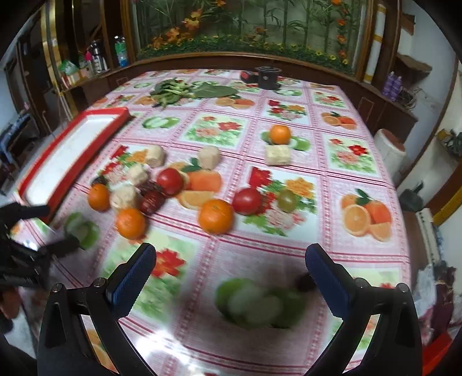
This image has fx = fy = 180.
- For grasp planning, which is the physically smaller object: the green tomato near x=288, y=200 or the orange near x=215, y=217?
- The green tomato.
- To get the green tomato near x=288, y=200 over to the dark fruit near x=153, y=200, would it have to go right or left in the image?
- Left.
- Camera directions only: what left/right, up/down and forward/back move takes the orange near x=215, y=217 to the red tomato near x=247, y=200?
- 3.1 centimetres right, 1.5 centimetres up and 1.8 centimetres forward.
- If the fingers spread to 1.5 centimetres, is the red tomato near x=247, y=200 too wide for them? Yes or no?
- Yes.
